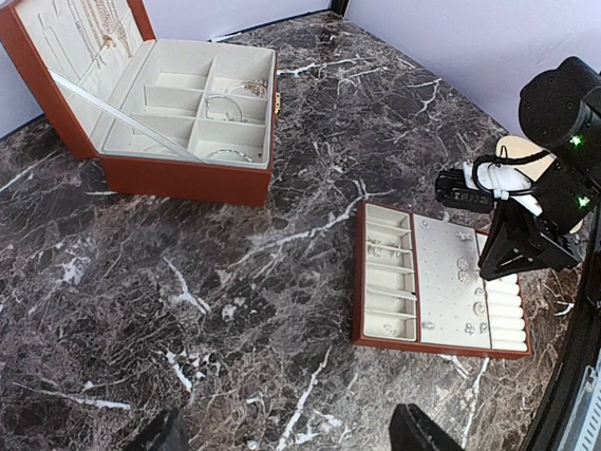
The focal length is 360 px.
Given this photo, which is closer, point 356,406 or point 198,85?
point 356,406

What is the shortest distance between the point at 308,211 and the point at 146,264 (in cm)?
18.1

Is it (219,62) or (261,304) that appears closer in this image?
(261,304)

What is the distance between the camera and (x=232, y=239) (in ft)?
1.180

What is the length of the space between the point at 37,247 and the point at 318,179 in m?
0.325

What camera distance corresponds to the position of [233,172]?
34.2cm

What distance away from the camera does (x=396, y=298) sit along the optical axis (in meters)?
0.341

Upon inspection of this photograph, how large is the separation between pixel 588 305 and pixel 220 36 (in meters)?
0.773

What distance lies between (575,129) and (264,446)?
330 mm

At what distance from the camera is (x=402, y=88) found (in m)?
0.593

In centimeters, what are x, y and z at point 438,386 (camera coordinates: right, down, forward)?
(13.9, 15.7, 31.9)

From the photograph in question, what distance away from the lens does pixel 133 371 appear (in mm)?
268

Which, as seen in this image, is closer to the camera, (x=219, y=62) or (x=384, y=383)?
(x=384, y=383)

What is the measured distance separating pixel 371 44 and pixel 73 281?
0.664 metres

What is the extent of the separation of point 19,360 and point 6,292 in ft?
0.239

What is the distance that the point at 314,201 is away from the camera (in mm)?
408

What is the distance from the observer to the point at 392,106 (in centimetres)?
55.1

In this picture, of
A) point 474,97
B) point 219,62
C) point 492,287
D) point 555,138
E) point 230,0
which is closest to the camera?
point 555,138

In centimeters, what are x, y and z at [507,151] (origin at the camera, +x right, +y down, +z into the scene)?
(35.0, -12.5, 53.7)

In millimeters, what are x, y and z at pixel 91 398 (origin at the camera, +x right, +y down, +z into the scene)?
(-174, 145, 245)

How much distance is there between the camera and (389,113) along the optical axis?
538mm

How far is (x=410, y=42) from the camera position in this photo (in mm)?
731

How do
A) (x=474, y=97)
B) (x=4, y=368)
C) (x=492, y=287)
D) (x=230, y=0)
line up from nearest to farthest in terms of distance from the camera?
(x=4, y=368), (x=492, y=287), (x=230, y=0), (x=474, y=97)
